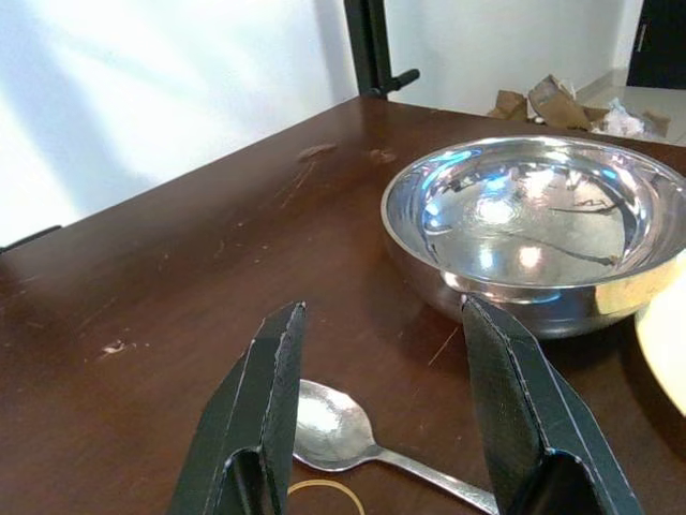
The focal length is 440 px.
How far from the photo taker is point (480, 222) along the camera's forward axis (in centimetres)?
30.3

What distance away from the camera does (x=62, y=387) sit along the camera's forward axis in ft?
0.972

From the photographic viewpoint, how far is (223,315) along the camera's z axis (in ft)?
1.065

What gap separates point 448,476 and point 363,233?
0.219 m

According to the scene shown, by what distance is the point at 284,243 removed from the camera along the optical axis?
392 millimetres

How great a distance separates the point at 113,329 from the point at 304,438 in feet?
0.657

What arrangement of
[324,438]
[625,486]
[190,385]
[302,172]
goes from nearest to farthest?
1. [625,486]
2. [324,438]
3. [190,385]
4. [302,172]

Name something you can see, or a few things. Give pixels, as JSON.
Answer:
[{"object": "thin yellow rubber band", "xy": [322, 495]}]

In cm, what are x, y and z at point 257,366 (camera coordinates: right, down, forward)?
(-1.6, 2.0, 8.0)

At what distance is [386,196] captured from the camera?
0.278 m

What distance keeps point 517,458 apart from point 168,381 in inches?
10.18

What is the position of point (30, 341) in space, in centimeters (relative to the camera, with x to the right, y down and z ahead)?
(-25.4, 6.9, 34.6)

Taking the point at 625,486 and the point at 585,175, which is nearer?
the point at 625,486

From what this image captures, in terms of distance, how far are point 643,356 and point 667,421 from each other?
38 mm

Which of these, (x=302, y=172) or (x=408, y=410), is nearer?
(x=408, y=410)

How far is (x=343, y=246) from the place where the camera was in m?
0.369

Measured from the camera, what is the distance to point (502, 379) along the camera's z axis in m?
0.079

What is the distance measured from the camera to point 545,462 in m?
0.067
